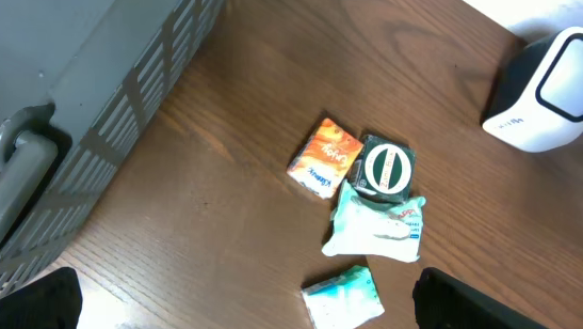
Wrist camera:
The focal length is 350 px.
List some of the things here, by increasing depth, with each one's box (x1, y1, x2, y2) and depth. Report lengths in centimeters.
teal white snack packet: [322, 183, 426, 263], 36.3 cm
orange snack packet: [287, 119, 363, 199], 37.0 cm
dark green square packet: [349, 135, 416, 203], 38.6 cm
white black electronic device: [483, 27, 583, 153], 38.8 cm

